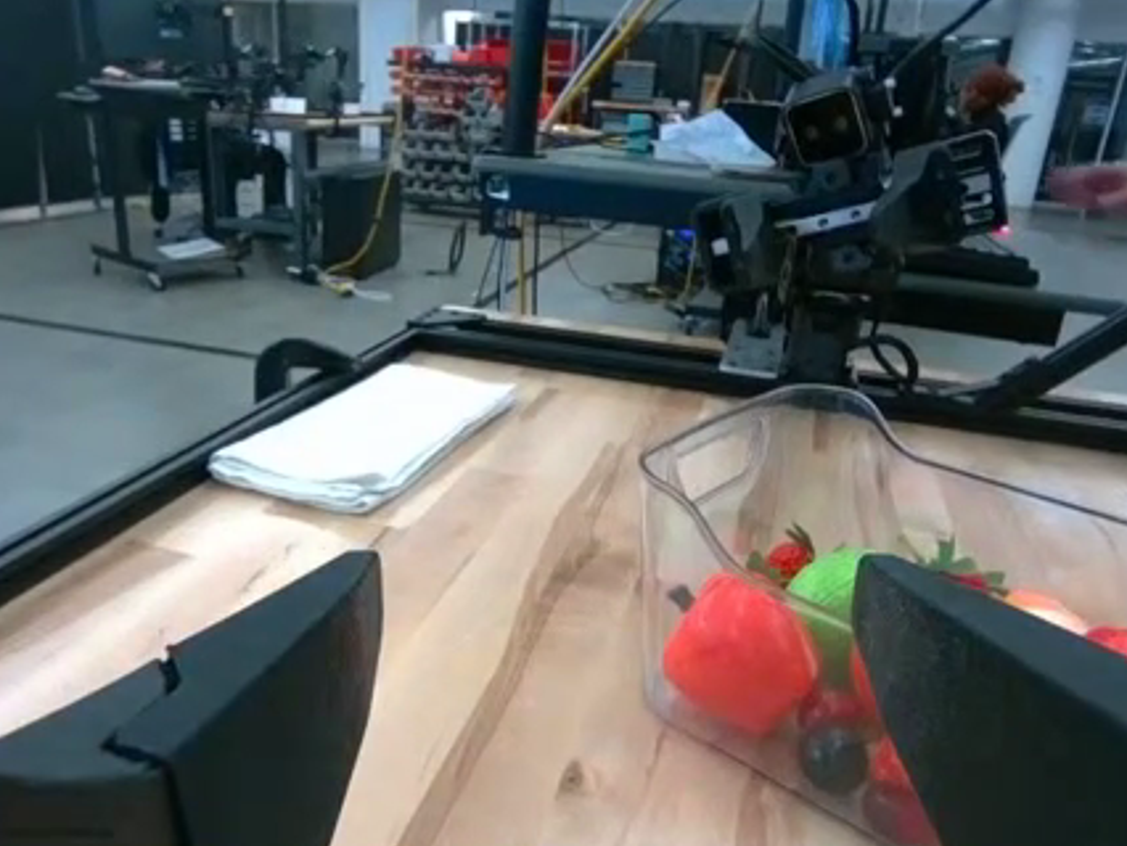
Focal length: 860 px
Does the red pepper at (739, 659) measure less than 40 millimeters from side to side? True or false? False
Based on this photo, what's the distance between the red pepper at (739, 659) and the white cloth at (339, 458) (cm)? 33.7
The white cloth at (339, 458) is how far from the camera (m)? 0.586
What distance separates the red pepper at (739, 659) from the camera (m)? 0.339
